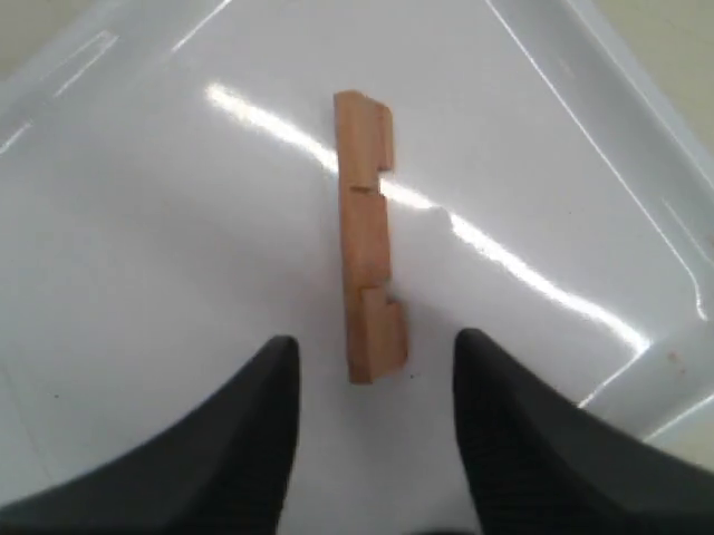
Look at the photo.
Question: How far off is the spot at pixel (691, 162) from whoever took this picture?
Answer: 0.159 m

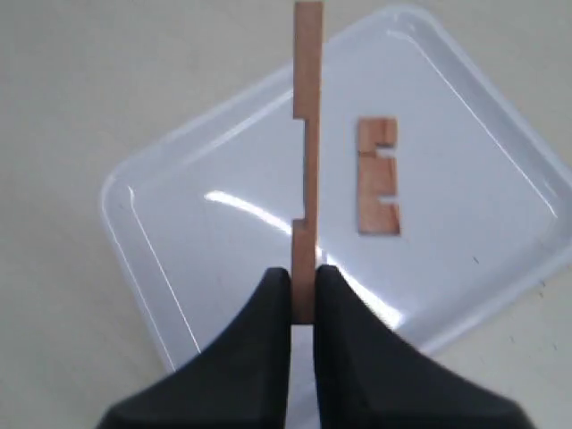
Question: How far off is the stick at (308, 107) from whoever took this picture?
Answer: 0.110 m

